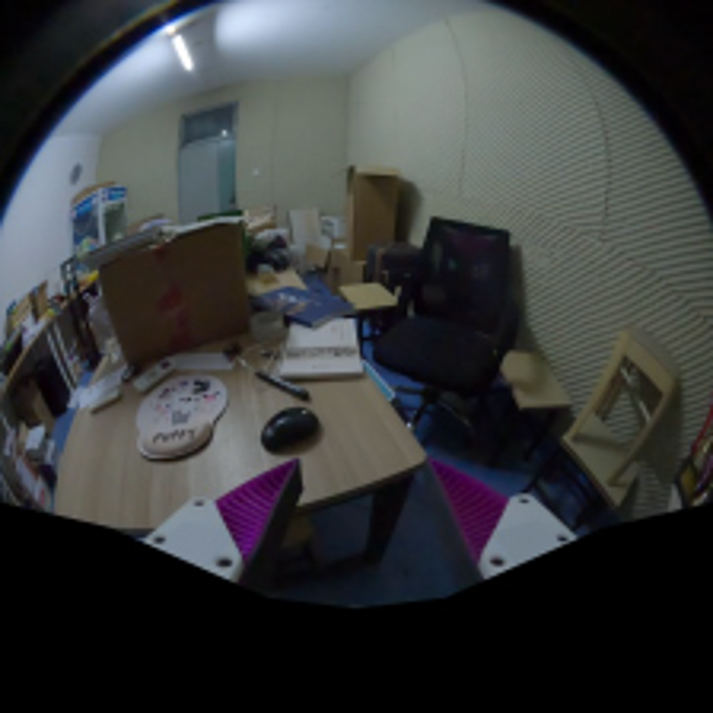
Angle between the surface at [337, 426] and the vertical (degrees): 90 degrees
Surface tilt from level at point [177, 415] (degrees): 2 degrees
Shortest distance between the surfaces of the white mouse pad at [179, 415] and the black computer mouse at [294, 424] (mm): 102 millimetres
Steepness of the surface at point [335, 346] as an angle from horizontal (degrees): 1 degree
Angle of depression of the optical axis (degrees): 34 degrees
